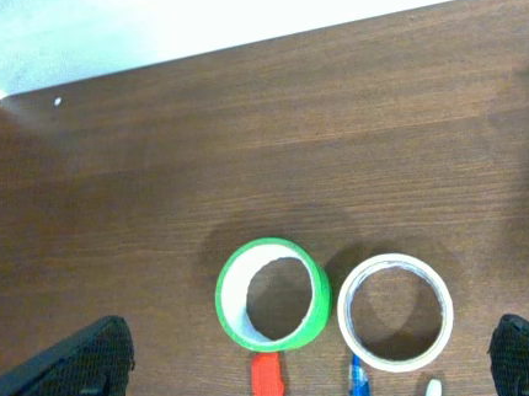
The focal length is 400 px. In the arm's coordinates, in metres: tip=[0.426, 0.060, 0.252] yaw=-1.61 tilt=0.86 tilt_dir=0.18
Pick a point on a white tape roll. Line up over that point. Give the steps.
White tape roll: at (395, 312)
Spot straight below the gripper: (390, 348)
Gap right in the picture ≈ 0.006 m
Gap up in the picture ≈ 0.028 m
Picture right, in the arm's axes = (cos(yaw), sin(yaw)) = (cos(-1.61), sin(-1.61)) = (-0.039, -0.999)
Picture up, in the arm's axes = (-sin(yaw), cos(yaw)) = (0.999, -0.039)
Move = gap right · picture right + gap up · picture up = 0.006 · (-0.039, -0.999) + 0.028 · (0.999, -0.039) = (0.028, -0.007) m
Target = tip + move = (0.426, 0.060) + (0.028, -0.007) = (0.454, 0.053) m
Distance to move = √(0.028² + (-0.007)²) = 0.029 m
Lined up to begin with (within 0.02 m)? 0.029 ≥ 0.02, so no
